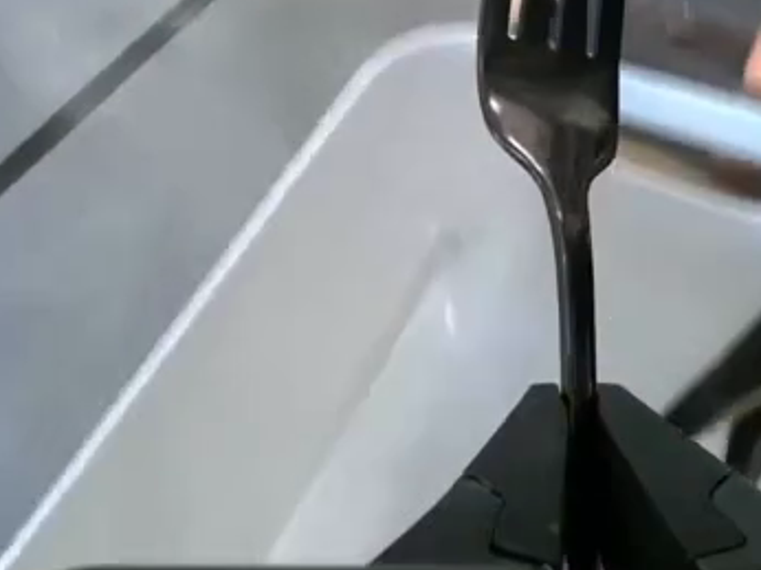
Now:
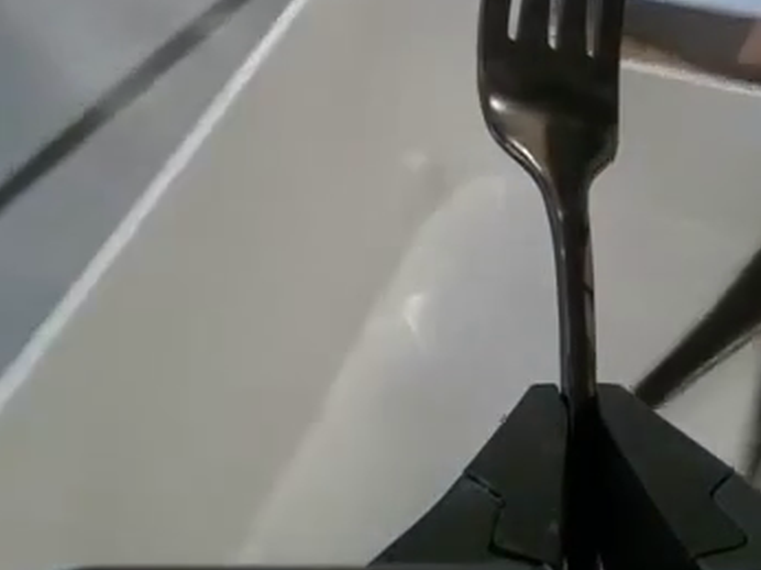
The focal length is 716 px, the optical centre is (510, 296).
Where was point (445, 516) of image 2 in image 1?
on the gripper
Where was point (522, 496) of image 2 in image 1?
on the gripper
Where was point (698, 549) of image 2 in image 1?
on the gripper
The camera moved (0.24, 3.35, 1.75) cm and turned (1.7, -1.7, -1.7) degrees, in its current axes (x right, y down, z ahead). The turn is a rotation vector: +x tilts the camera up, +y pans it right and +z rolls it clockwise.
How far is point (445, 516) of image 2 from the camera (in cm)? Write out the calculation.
Match in image 1: it moves with the camera, so can't triangulate
Estimated depth ≈ 6.5 cm
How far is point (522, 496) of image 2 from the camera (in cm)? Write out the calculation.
Match in image 1: it moves with the camera, so can't triangulate
Estimated depth ≈ 6.9 cm
